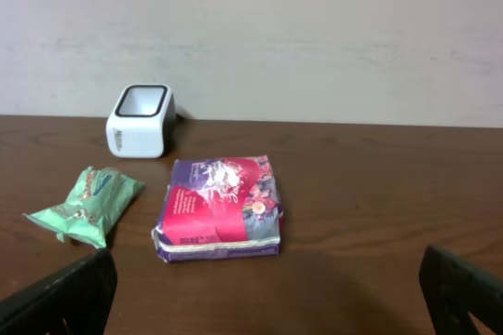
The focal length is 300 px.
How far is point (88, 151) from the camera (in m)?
0.499
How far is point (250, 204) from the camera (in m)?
0.297
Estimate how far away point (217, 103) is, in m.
0.594
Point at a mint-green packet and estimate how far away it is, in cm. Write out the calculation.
Location: (81, 219)
Endpoints: (58, 239), (102, 168)
Span in pixels = sqrt((102 - 58)**2 + (239 - 168)**2) = 84 px
True span ~ 9.1 cm
Distance = focal length * true span / span in pixels = 300 * 9.1 / 84 = 32.5 cm
